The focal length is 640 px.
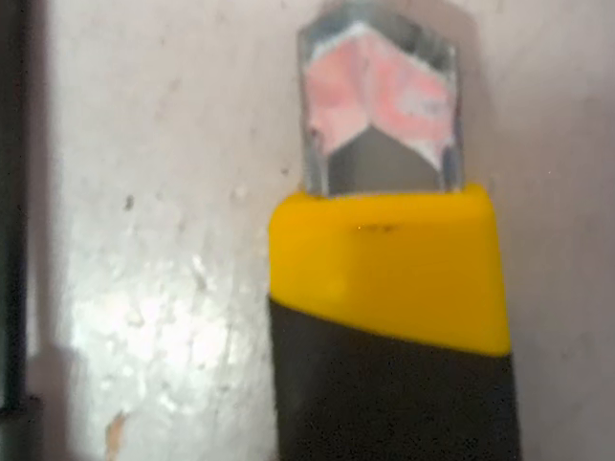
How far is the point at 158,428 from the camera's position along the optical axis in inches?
4.02

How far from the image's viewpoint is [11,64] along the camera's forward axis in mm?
87

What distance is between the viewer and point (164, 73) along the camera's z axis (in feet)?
0.285

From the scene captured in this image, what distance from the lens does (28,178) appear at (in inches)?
3.71

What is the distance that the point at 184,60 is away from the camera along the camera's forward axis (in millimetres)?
86

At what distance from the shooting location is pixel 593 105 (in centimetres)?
7.7

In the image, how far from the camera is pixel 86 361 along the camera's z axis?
0.101 meters

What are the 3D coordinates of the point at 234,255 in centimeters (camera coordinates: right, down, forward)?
(-0.9, 0.3, 9.2)

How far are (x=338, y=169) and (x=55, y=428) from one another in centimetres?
5.9

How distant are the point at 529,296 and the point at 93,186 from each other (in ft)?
0.200

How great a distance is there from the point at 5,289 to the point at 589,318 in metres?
0.078

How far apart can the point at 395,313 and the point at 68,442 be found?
5.6cm

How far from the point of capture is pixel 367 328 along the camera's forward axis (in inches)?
3.11

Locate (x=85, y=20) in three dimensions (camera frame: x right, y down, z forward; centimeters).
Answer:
(-2.8, -2.6, 8.7)

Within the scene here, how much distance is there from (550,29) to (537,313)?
0.119ft

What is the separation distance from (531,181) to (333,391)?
0.036 metres

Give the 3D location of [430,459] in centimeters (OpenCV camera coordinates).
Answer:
(1.6, 2.6, 8.1)

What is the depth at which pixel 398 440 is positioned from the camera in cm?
8.1
